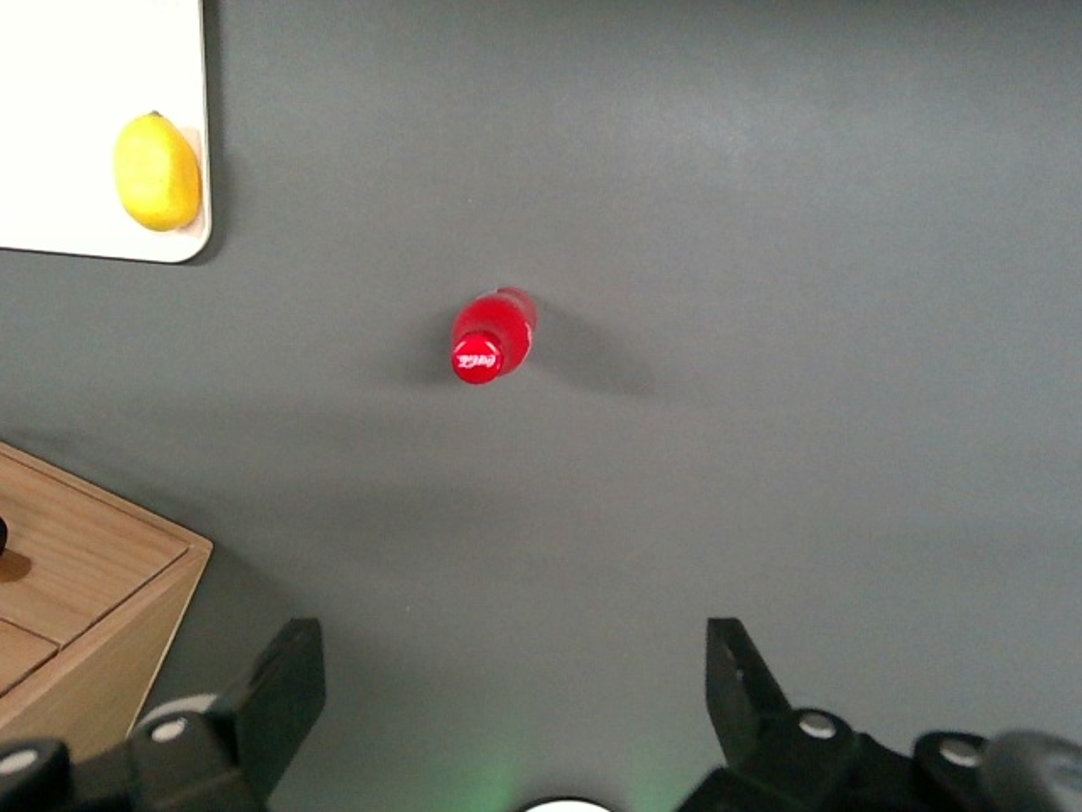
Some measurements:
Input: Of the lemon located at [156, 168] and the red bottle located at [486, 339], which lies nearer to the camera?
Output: The red bottle.
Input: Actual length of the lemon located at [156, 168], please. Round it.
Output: 8 cm.
